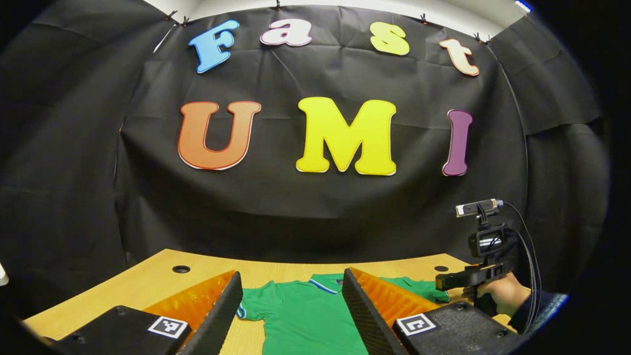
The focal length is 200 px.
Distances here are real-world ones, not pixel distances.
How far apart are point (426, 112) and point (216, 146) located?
2.663 ft

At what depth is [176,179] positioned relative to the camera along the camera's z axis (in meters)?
0.58

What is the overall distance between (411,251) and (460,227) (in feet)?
0.83

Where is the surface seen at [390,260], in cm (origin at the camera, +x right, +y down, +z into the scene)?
(29.8, 36.0, 67.9)

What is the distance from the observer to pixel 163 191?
1.882 feet

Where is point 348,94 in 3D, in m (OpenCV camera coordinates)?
(0.120, -0.331, 0.643)

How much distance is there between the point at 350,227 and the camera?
653 millimetres

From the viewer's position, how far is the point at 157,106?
21.57 inches

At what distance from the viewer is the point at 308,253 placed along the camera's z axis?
650mm

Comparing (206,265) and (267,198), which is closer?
(206,265)

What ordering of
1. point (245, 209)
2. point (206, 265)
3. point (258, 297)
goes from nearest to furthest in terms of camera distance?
point (258, 297) → point (206, 265) → point (245, 209)

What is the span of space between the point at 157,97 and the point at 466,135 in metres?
1.28

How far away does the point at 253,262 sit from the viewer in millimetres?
575

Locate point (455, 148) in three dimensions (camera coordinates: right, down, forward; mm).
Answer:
(573, -142, 663)

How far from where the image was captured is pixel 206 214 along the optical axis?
0.61m

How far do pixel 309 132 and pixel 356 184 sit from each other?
0.813ft

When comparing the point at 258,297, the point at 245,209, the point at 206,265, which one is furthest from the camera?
the point at 245,209

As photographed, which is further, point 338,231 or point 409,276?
point 338,231

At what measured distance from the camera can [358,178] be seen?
0.66m

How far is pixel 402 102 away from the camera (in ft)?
2.18

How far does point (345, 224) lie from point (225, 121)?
0.58m

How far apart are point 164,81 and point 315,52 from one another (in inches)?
24.72
